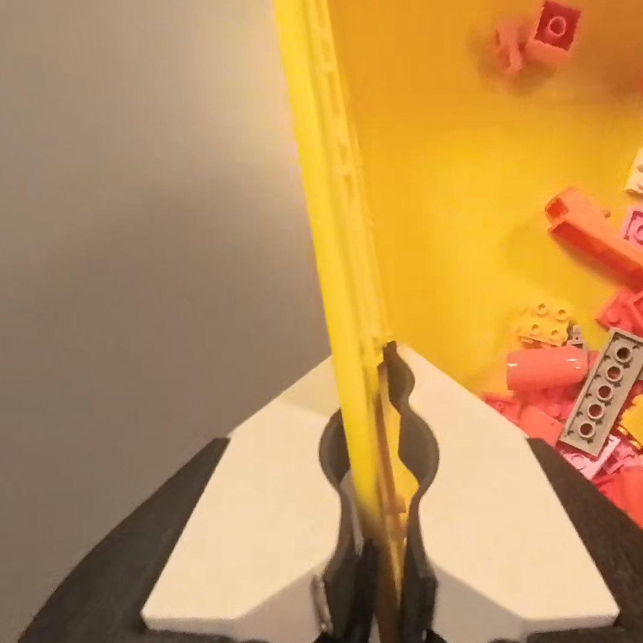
How far off is the point at (33, 300) from whoever took this picture?
(A) 103.7 cm (B) 54.0 cm (C) 28.1 cm (D) 14.6 cm
=> (C)
Between the point at (349, 171) and the point at (572, 368), how much farther out is the latter?
(A) 8.4 cm (B) 15.4 cm (C) 4.6 cm
=> (C)
From the camera, how far is the point at (192, 324)?
(A) 14.2 cm (B) 25.7 cm
=> (B)
Find the distance between the point at (91, 119) and the point at (192, 324).
(A) 11.5 cm (B) 5.5 cm
=> (A)
In this image, is the point at (591, 521) over 3 cm away from the camera?
(A) No (B) Yes
=> (B)
